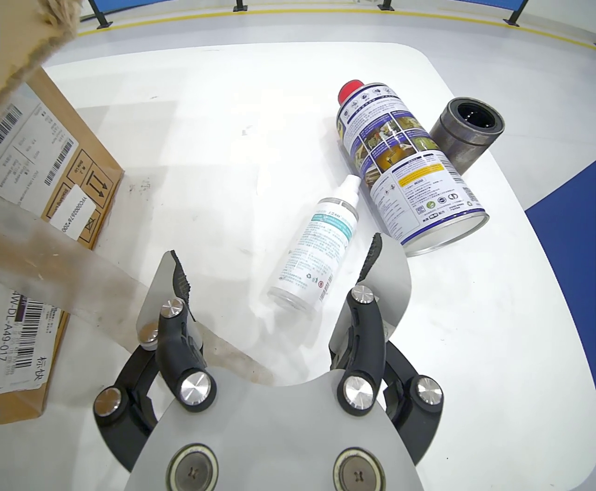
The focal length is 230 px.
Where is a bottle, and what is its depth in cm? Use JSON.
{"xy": [311, 288], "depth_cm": 16.5}
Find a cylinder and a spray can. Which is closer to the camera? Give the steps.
Cylinder: at (468, 125), depth ≈ 17.6 cm
Spray can: at (425, 203), depth ≈ 15.3 cm
Comparison: 15.3 < 17.6
Closer to the camera: spray can
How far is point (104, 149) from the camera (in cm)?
21.8
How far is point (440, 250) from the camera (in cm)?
20.4
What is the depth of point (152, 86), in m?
0.32
